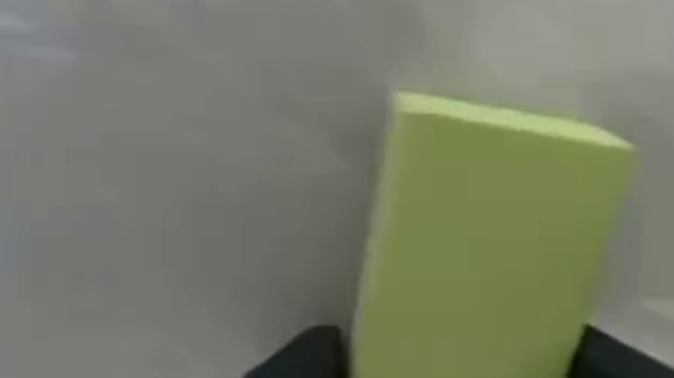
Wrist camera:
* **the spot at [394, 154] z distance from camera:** 84 mm
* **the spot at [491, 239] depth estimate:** 84 mm
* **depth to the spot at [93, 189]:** 105 mm
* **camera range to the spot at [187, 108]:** 102 mm
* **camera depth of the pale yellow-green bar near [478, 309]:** 87 mm
